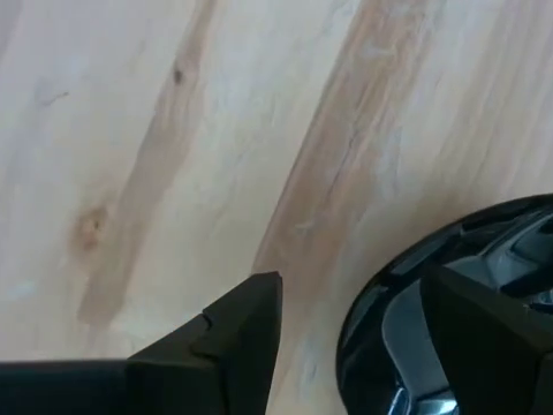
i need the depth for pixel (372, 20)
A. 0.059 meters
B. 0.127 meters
B
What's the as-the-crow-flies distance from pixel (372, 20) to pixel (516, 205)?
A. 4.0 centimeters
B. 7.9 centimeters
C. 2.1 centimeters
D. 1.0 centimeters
B
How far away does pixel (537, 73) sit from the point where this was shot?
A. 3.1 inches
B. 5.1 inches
B
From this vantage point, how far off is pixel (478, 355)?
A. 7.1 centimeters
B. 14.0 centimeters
A
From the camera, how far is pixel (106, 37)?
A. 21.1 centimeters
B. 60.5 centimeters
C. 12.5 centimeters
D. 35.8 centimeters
C
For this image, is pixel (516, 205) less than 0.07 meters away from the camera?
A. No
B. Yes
A
